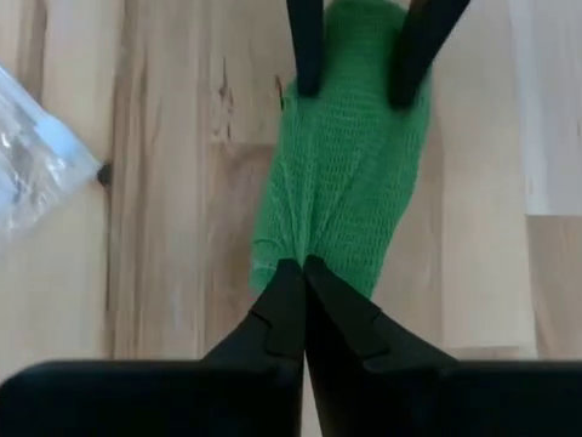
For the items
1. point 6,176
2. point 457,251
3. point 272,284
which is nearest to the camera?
point 272,284

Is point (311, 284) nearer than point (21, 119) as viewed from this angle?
Yes

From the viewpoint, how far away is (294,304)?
0.078 metres

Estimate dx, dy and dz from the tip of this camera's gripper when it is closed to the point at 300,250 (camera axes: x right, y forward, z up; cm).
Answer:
(-0.1, 0.9, 0.8)

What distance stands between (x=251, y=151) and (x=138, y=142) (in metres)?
0.041

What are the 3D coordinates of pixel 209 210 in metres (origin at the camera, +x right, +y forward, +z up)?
(-0.030, 0.140, 0.003)

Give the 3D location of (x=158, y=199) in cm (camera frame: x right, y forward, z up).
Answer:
(-4.8, 13.8, 0.7)

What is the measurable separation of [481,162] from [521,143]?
2.0 cm

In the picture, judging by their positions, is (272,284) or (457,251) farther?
(457,251)

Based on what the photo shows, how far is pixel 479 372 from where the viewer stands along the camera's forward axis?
36 millimetres

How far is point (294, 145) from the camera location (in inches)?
5.29

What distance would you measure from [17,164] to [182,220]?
0.060 metres

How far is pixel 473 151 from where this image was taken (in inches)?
6.40

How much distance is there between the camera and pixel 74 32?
0.465 feet

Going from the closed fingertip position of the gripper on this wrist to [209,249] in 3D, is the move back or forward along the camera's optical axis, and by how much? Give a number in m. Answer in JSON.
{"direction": "forward", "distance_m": 0.029}

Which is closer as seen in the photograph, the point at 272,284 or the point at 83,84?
the point at 272,284

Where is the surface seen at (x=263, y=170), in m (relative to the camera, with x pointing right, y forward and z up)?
(-0.010, 0.146, 0.018)

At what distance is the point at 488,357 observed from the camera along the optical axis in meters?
0.150

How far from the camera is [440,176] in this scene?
15.9 cm

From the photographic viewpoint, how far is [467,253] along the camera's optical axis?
15.5 centimetres

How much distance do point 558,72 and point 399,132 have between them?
9.0 cm

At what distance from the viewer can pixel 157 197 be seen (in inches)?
5.44

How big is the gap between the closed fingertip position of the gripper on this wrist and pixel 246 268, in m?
0.035

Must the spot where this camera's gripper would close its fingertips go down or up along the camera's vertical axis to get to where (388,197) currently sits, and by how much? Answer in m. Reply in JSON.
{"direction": "up", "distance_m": 0.025}

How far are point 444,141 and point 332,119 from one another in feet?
0.175

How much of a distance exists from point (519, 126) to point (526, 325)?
0.080 meters

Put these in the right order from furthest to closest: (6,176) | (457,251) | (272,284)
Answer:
1. (457,251)
2. (6,176)
3. (272,284)
